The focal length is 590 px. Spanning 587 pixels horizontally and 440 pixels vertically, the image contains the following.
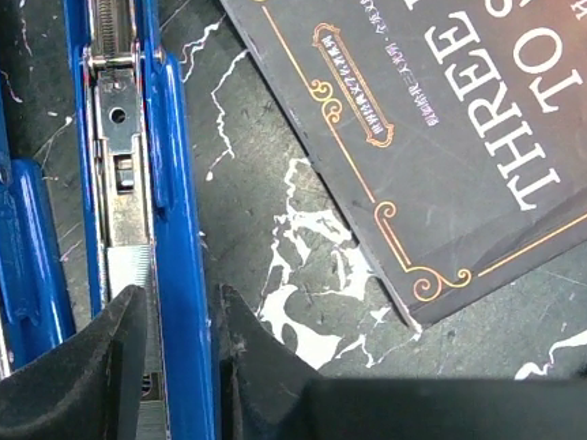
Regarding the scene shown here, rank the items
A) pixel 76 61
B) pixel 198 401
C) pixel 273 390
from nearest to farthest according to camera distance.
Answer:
pixel 273 390 < pixel 76 61 < pixel 198 401

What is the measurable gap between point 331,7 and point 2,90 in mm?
104

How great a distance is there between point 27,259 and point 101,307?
3.2cm

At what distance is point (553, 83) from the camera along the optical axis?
0.587 feet

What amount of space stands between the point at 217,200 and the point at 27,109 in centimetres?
6.6

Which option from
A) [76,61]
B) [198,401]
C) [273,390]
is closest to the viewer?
[273,390]

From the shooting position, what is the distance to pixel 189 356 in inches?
6.71

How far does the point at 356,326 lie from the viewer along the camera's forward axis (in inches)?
7.33

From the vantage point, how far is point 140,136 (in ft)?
0.50

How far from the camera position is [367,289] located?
0.611 feet

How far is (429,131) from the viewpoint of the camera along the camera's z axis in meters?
0.18

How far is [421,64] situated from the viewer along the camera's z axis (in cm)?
17.5

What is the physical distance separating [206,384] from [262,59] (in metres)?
0.10

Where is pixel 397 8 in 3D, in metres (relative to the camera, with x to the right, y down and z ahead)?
(0.028, -0.059, 0.173)

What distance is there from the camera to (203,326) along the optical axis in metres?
0.17

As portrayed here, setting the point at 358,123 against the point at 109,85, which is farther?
the point at 358,123

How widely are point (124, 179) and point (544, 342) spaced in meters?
0.14

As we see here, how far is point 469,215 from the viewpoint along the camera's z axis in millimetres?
178

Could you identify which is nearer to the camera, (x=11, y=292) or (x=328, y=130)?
(x=11, y=292)

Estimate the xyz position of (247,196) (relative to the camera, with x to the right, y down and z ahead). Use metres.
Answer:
(-0.015, -0.007, 0.182)

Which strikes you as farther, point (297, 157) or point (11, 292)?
point (297, 157)

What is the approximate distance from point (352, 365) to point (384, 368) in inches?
0.39

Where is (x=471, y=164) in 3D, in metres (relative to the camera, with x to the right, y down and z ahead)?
(0.050, -0.016, 0.178)
